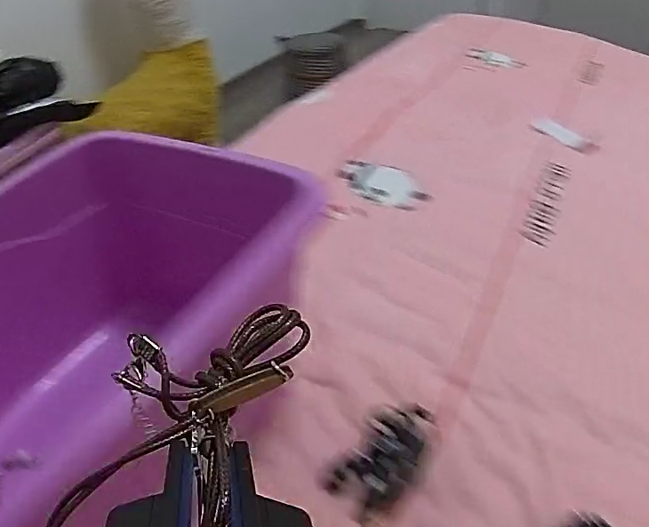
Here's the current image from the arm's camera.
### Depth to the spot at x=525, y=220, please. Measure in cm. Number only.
62

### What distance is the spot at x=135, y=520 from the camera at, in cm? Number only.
8

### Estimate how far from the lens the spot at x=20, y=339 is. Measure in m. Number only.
0.42

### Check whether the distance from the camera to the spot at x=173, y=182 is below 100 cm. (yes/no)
yes

